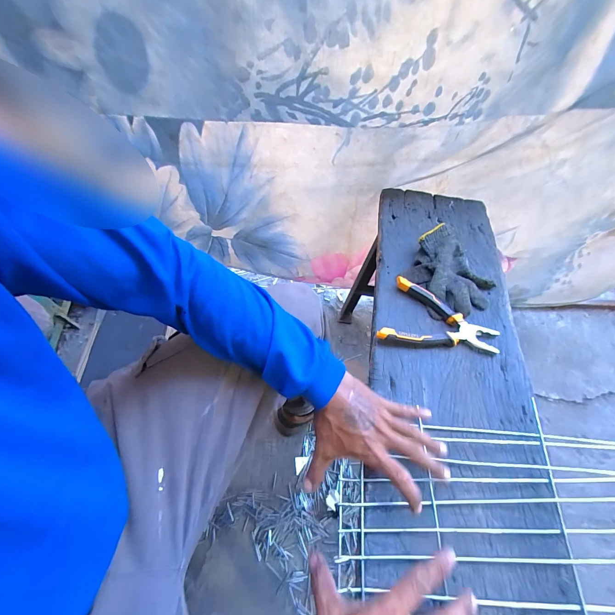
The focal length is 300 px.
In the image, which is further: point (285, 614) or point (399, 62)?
point (285, 614)

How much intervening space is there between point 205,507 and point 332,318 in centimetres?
70.9

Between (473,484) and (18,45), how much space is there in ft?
2.925

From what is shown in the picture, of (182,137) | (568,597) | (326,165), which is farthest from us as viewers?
(326,165)

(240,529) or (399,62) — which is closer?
(399,62)

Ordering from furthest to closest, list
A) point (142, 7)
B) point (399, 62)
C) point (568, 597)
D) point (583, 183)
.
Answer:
point (583, 183)
point (399, 62)
point (142, 7)
point (568, 597)

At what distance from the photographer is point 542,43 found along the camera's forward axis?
46.7 centimetres

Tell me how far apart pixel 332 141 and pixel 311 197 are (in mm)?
151

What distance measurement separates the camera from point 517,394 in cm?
45.5

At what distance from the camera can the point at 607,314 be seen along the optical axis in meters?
1.015

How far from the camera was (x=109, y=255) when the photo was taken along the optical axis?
0.242 metres

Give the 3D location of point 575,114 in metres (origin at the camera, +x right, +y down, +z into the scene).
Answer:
(0.519, -0.375, 0.563)

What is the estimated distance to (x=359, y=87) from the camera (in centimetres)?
48.4

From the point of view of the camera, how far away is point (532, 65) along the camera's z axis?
497 mm

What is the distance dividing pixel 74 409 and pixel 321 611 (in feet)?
0.962

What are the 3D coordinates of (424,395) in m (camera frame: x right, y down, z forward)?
(0.177, 0.132, 0.450)

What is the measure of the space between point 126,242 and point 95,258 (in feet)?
0.084

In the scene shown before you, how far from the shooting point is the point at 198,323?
313 mm

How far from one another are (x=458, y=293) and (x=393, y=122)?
0.334 m

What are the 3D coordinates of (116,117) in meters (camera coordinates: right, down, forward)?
(-0.326, -0.325, 0.504)

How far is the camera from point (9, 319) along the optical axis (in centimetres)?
20.0

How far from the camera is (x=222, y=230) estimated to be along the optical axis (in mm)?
736

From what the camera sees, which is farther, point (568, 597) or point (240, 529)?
point (240, 529)
